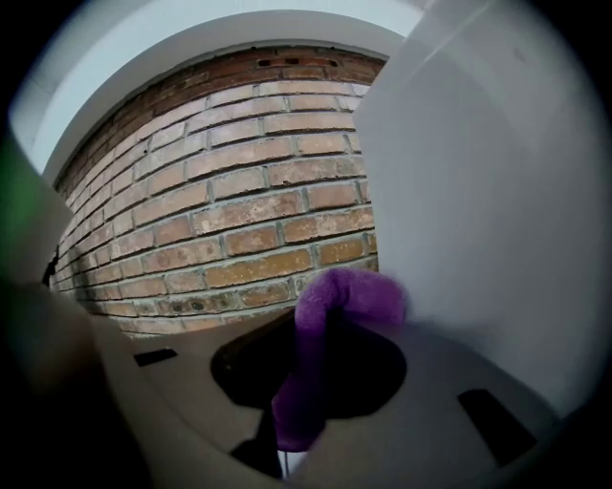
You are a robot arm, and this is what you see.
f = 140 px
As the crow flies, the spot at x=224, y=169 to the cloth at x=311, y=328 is 31.8 centimeters.
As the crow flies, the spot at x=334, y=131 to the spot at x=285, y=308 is 41.6 centimeters.
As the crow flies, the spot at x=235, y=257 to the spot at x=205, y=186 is 16.3 centimeters.
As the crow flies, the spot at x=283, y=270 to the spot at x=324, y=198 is 17.4 centimeters.
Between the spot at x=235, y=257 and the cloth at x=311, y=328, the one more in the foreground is the cloth at x=311, y=328.
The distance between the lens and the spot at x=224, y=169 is 25.4 centimeters.
